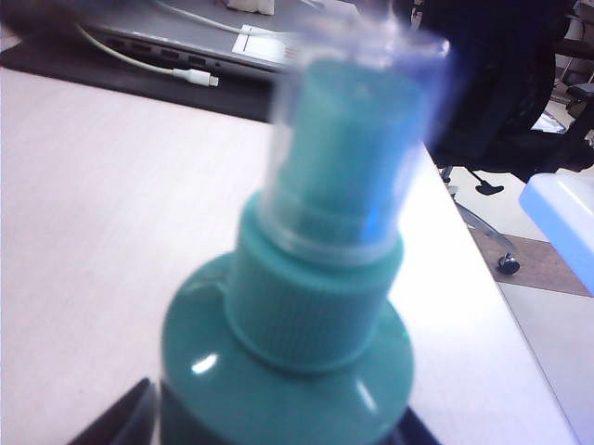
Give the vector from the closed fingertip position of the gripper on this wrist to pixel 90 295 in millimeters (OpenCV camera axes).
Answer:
(-69, -12, 60)

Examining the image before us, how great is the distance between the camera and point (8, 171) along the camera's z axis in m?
0.20

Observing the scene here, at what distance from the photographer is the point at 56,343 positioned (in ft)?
0.45

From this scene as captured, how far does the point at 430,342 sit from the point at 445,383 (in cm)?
1.8

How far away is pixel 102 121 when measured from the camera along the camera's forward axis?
0.25 m

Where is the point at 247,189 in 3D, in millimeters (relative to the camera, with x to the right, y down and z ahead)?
(-32, -19, 231)

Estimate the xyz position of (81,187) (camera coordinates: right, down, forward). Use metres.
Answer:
(-0.106, -0.017, 0.200)

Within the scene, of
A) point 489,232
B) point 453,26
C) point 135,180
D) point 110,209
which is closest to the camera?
point 110,209

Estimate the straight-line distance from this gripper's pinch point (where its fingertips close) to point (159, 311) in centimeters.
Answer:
7.6

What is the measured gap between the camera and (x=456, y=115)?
1023 mm

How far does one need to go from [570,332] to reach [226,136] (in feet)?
4.66

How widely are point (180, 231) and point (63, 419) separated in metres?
0.09

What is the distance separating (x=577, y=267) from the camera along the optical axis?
286 millimetres

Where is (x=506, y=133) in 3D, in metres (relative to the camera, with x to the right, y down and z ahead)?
(0.505, -0.225, 1.063)

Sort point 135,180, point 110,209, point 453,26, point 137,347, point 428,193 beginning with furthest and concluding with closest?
point 453,26
point 428,193
point 135,180
point 110,209
point 137,347

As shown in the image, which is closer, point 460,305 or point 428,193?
point 460,305

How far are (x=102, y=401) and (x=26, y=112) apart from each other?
191 millimetres

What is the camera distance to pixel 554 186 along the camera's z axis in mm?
344

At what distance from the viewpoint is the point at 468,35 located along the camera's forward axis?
3.074 ft

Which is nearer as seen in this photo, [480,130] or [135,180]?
[135,180]

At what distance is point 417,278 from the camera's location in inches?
8.08

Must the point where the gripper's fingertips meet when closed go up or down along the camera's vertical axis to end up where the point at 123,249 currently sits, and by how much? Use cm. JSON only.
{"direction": "up", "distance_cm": 2.7}

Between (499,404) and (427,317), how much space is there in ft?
0.14

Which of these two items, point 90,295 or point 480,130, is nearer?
point 90,295

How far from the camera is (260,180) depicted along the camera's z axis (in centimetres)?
24.2

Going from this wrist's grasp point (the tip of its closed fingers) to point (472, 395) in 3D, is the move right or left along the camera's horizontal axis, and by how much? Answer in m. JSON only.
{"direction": "right", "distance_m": 0.072}

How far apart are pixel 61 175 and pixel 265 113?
0.483 ft
